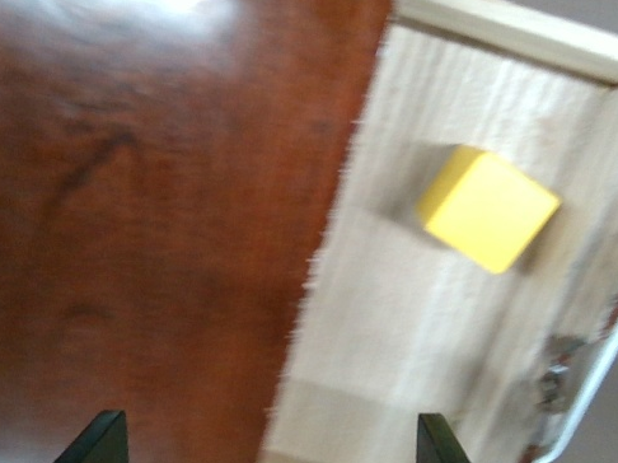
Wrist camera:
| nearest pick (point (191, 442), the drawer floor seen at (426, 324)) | point (191, 442) |
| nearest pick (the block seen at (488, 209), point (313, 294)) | the block seen at (488, 209) |
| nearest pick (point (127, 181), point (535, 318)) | point (127, 181) |
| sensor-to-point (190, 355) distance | 9.7 inches |
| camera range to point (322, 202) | 8.7 inches |
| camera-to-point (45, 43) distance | 8.5 inches |
